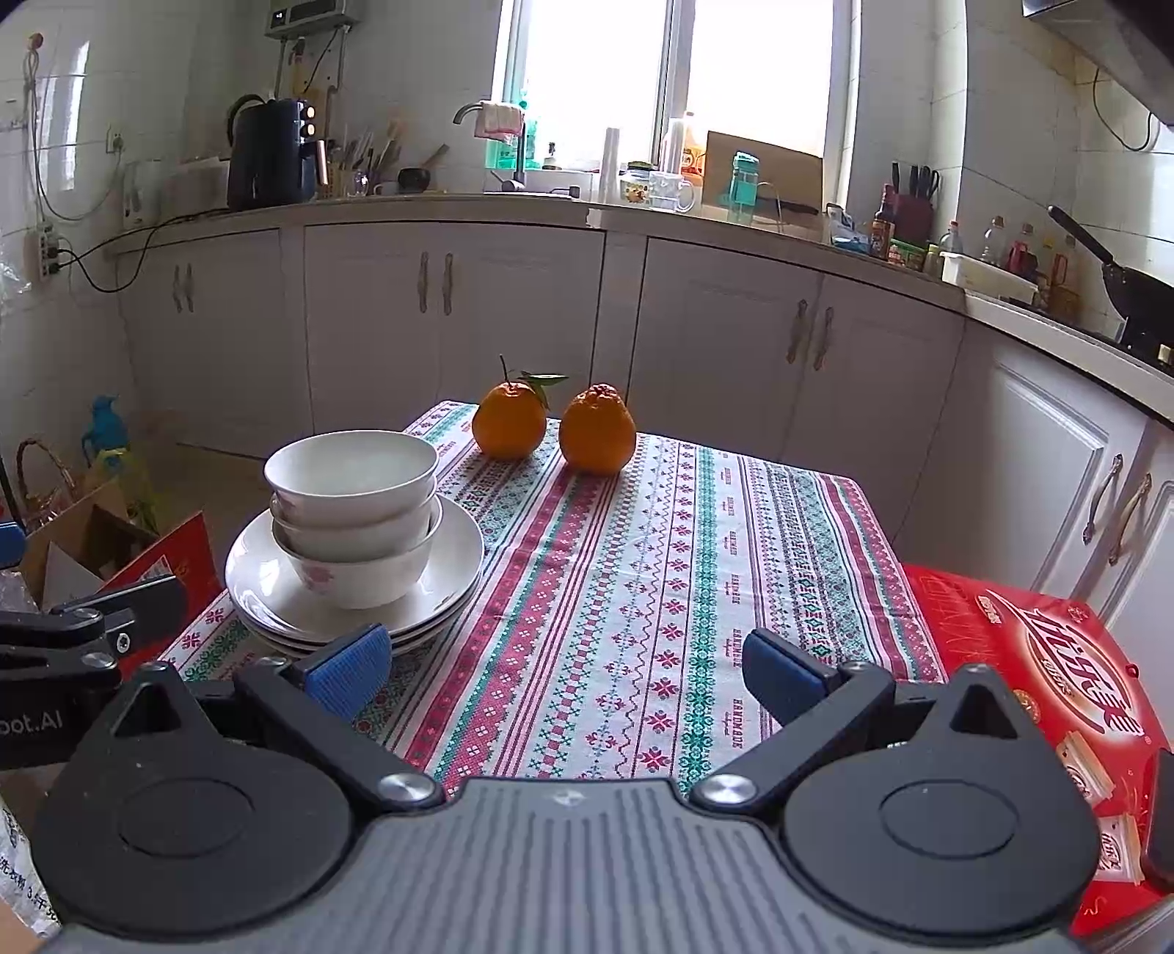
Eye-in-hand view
i need to know: does the orange at (596, 432) go farther from the camera or closer to the camera when it's moved to the white bowl at (344, 478)? Format: JSON

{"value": "closer"}

Please state how far the white bowl at (344, 478) has to travel left/right, up/down and forward/back, in directions relative to the camera, to get to the plate at (266, 591). Use centimetres. Positive means right and down and forward. Format: JSON

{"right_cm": -5.4, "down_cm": 7.7, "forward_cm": -2.1}

With respect to the orange at (596, 432), is the plate at (266, 591) on the right or the left as seen in the photo? Format: JSON

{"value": "left"}

Is the orange at (596, 432) too wide for the robot's fingers, which open to 10 centimetres? Format: JSON

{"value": false}

Considering the location of the white bowl at (344, 478), what displacement along the camera's left/right, up/down and forward/back would the patterned cloth at (593, 657) need to reach it? Use centimetres. Use signs: + is right and down and forward. Format: JSON

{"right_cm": -17.1, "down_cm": -12.0, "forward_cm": 0.0}

